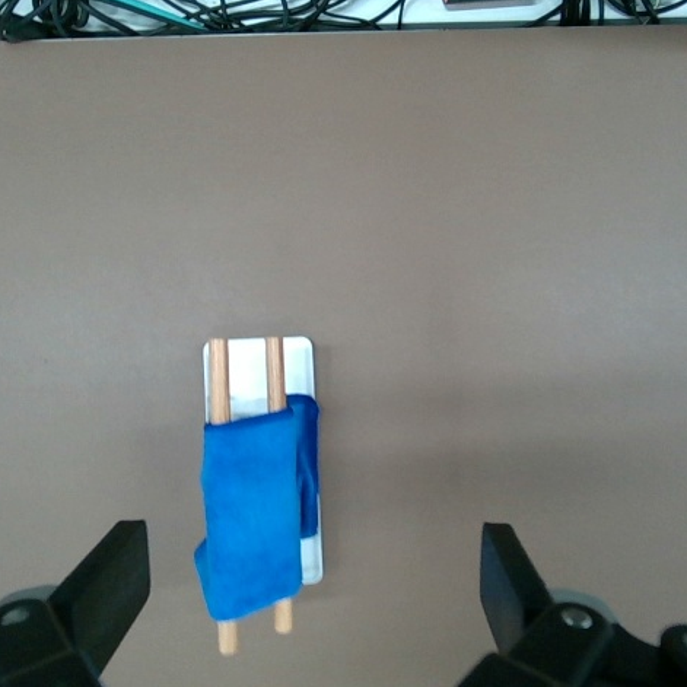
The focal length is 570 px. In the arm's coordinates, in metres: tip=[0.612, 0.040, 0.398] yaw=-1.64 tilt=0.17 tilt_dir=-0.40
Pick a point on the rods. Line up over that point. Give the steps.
Rods: at (219, 372)
Going straight down, the gripper lands at: (319, 435)
Offset right in the picture ≈ -0.075 m
Offset up in the picture ≈ 0.061 m
Picture right, in the arm's axes = (cos(yaw), sin(yaw)) = (cos(-1.64), sin(-1.64)) = (-0.069, -0.998)
Picture up, in the arm's axes = (-sin(yaw), cos(yaw)) = (0.998, -0.069)
Move = offset right × picture right + offset up × picture up = -0.075 × (-0.069, -0.998) + 0.061 × (0.998, -0.069) = (0.066, 0.071) m
New position = tip + move = (0.612, 0.040) + (0.066, 0.071) = (0.678, 0.111) m
Length of the move = √(0.066² + 0.071²) = 0.097 m
Lined up before the move (within 0.02 m)? 0.097 ≥ 0.02, so no
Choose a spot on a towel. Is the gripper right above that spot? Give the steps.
Towel: at (251, 512)
Going straight down, the gripper lands at: (319, 435)
Offset right in the picture ≈ -0.053 m
Offset up in the picture ≈ -0.047 m
Picture right, in the arm's axes = (cos(yaw), sin(yaw)) = (cos(-1.64), sin(-1.64)) = (-0.069, -0.998)
Picture up, in the arm's axes = (-sin(yaw), cos(yaw)) = (0.998, -0.069)
Move = offset right × picture right + offset up × picture up = -0.053 × (-0.069, -0.998) + (-0.047) × (0.998, -0.069) = (-0.043, 0.056) m
New position = tip + move = (0.612, 0.040) + (-0.043, 0.056) = (0.569, 0.096) m
Length of the move = √((-0.043)² + 0.056²) = 0.071 m
Lined up (within 0.02 m)? 0.071 ≥ 0.02, so no
